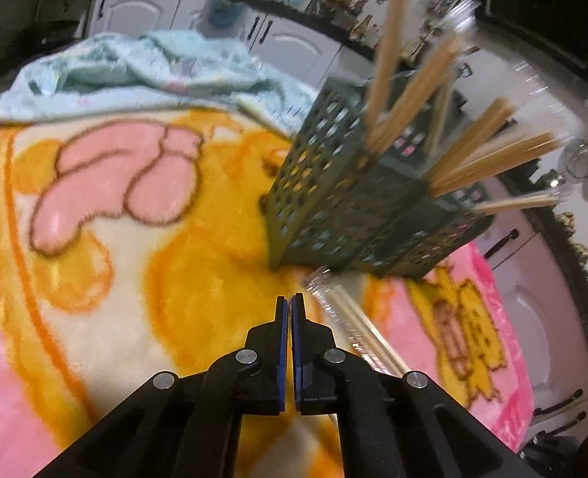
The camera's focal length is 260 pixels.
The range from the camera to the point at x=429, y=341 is 0.21 meters.
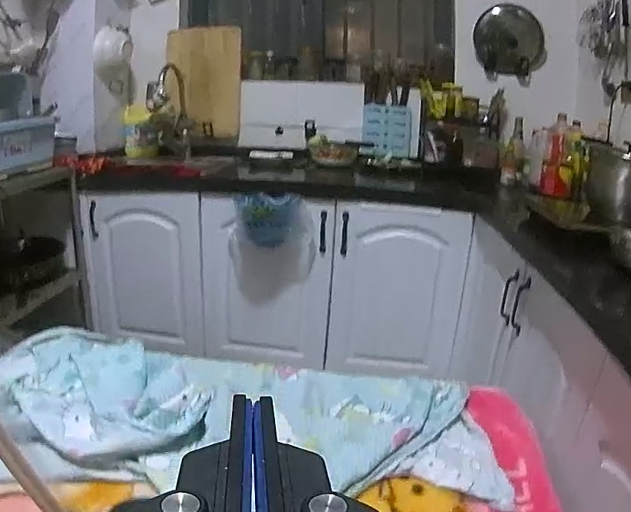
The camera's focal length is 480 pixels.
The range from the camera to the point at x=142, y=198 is 1.42 meters.
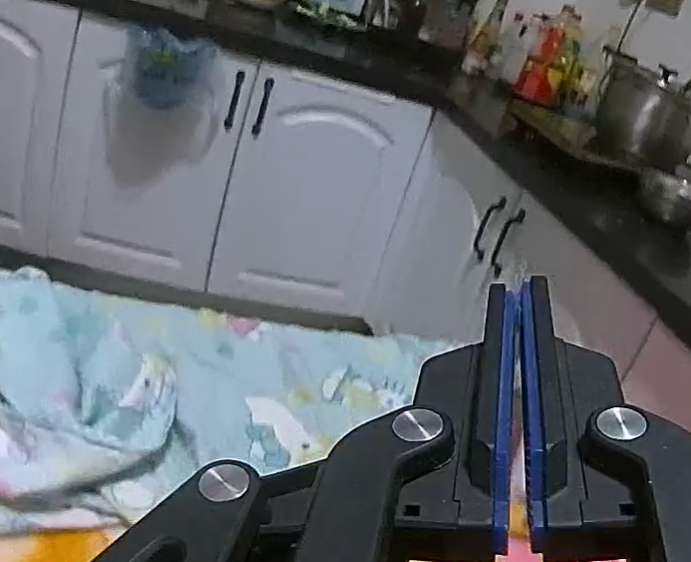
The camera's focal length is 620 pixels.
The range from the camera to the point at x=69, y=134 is 1.23 meters.
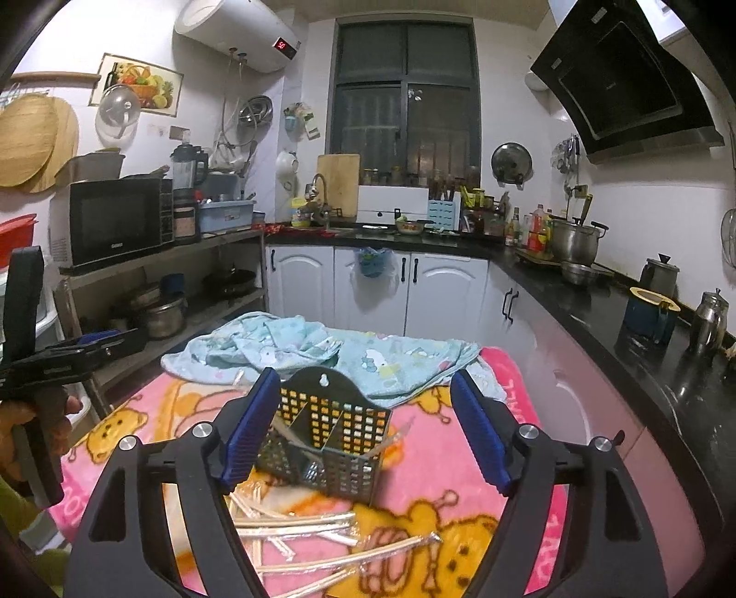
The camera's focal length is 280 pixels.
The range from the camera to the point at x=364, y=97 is 1.83 meters.
